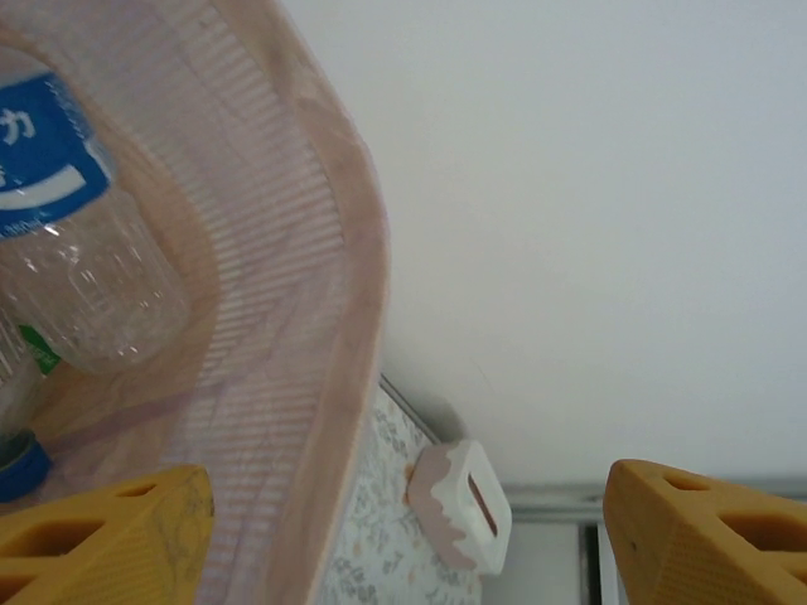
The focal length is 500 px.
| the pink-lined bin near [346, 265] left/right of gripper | Left |
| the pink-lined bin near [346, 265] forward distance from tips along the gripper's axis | 14.6 cm |
